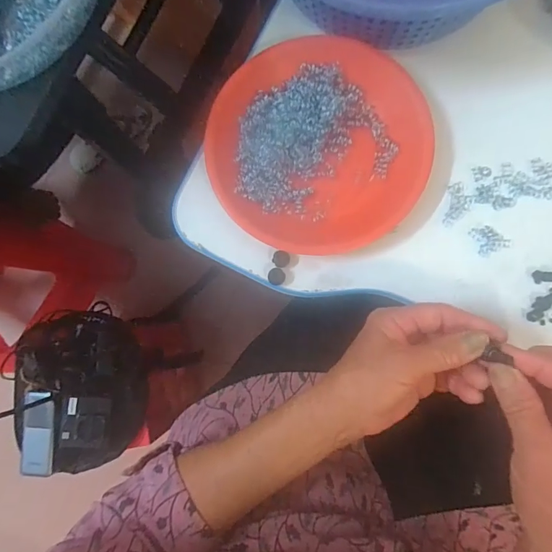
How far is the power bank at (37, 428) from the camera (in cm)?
65.0
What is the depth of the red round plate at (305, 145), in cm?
37.1
